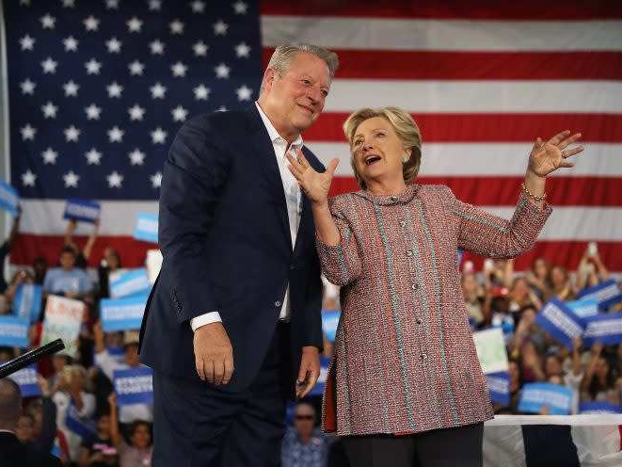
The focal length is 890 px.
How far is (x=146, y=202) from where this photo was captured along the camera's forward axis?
8.57m

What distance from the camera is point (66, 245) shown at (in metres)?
7.51

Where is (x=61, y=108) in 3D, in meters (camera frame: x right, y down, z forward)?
(-2.38, -1.19, 8.52)

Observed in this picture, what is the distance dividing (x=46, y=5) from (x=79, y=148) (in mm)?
1413

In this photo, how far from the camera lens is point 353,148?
2047 millimetres

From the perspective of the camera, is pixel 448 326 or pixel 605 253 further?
pixel 605 253

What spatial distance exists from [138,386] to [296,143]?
3.79 metres

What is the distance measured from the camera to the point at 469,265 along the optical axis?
308 inches

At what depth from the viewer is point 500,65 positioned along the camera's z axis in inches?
348

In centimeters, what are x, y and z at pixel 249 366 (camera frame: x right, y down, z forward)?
(-13, 27, 184)

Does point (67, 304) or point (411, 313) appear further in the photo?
point (67, 304)

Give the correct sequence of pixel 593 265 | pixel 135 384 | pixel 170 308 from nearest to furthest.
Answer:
pixel 170 308 < pixel 135 384 < pixel 593 265

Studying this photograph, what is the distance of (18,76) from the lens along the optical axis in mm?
8454

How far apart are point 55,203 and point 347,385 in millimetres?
7008

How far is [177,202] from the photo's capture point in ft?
5.94

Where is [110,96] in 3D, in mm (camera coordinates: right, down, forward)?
(-1930, -1318, 8581)

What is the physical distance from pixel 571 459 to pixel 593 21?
24.5ft

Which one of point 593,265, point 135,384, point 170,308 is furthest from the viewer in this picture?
point 593,265

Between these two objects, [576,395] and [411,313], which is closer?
[411,313]

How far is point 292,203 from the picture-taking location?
1998 mm

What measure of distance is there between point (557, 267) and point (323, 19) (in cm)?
332

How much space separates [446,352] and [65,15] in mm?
7590

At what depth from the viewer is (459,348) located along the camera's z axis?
1.88m
